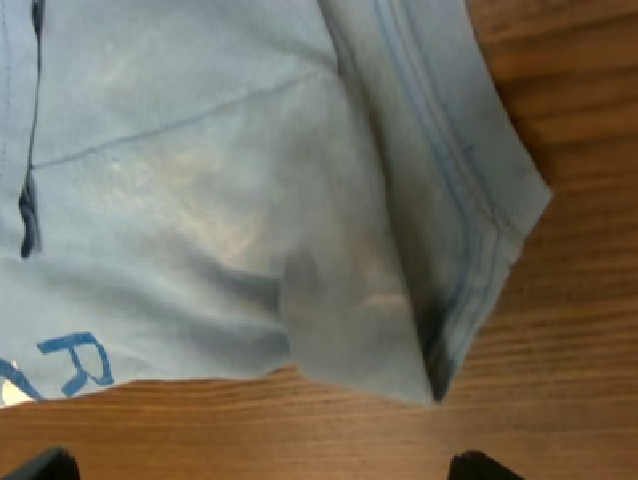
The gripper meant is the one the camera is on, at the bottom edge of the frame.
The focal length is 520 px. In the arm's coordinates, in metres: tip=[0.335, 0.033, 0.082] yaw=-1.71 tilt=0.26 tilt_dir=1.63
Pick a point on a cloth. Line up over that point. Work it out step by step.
Cloth: at (257, 153)
Going straight down, the gripper lands at: (327, 281)
Error right in the picture: about -0.025 m
Error up in the picture: about 0.038 m
Picture right, in the arm's axes = (cos(yaw), sin(yaw)) = (cos(-1.71), sin(-1.71)) = (-0.139, -0.990)
Picture up, in the arm's axes = (-sin(yaw), cos(yaw)) = (0.990, -0.139)
Move = error right * picture right + error up * picture up = -0.025 * (-0.139, -0.990) + 0.038 * (0.990, -0.139) = (0.041, 0.019) m
Goal = tip + move = (0.335, 0.033) + (0.041, 0.019) = (0.376, 0.052) m
Distance to move = sqrt(0.041^2 + 0.019^2) = 0.045 m
Lined up before the move (within 0.02 m)? 0.045 >= 0.02, so no
